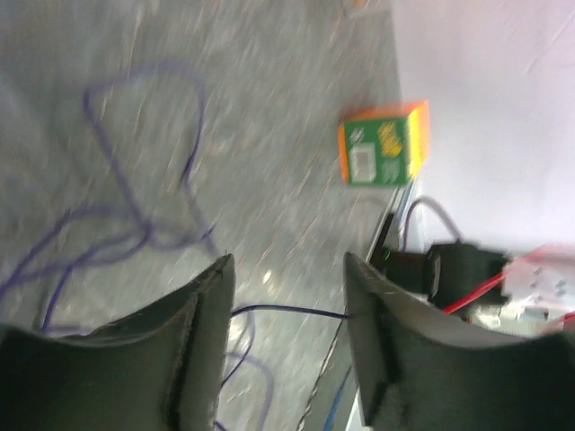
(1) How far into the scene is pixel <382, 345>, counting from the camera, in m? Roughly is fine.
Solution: Roughly 0.09 metres.
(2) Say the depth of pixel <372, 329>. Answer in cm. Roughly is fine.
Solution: 10 centimetres.
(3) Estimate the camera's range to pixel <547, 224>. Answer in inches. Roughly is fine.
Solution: I'd estimate 27 inches.
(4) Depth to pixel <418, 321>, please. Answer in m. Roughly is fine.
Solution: Roughly 0.08 metres.
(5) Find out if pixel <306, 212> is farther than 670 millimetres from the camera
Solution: no
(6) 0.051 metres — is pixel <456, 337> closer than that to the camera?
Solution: no
